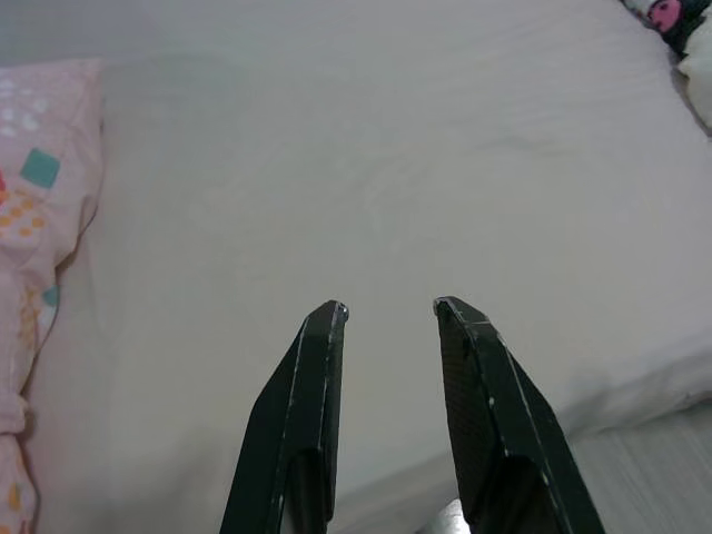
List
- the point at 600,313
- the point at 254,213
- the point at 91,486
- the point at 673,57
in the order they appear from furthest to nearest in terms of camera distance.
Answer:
the point at 673,57 > the point at 254,213 > the point at 600,313 > the point at 91,486

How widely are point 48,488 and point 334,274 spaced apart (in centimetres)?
26.7

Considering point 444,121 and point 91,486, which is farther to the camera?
point 444,121

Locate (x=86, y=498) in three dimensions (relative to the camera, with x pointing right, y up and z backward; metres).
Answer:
(-0.200, -0.166, -0.327)

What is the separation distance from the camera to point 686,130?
0.506 m

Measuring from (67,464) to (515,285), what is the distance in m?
0.382

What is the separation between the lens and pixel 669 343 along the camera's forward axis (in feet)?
1.234

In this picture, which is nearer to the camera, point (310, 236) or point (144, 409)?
point (144, 409)

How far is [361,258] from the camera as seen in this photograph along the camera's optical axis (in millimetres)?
418

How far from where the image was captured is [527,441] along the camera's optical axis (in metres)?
0.067

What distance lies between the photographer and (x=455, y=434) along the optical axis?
9.0cm

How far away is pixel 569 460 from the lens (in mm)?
66

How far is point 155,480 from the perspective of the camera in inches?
13.06

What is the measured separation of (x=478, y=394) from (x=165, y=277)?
0.398 m

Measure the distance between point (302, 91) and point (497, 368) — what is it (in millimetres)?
542

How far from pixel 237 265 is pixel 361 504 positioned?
0.227 meters

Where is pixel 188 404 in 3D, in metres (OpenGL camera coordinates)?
(-0.138, -0.108, -0.358)

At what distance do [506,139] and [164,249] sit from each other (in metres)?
0.374

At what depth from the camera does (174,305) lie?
1.325ft

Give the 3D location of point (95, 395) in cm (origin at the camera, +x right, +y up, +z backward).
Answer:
(-21.7, -10.3, -36.6)

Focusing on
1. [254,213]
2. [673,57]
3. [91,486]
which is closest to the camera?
[91,486]

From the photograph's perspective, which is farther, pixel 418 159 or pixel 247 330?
pixel 418 159

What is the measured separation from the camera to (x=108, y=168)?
0.498 metres
